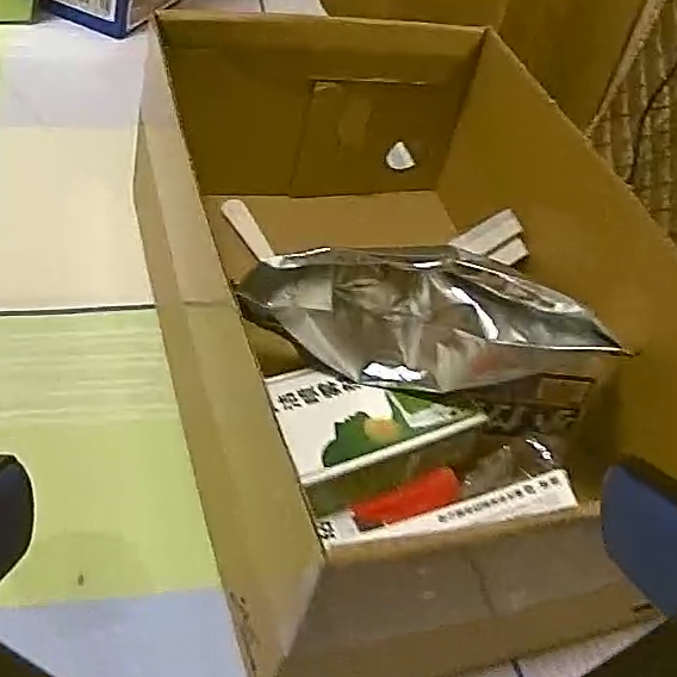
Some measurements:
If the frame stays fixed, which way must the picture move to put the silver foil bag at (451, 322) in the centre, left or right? left
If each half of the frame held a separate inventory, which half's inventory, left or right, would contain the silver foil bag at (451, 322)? right
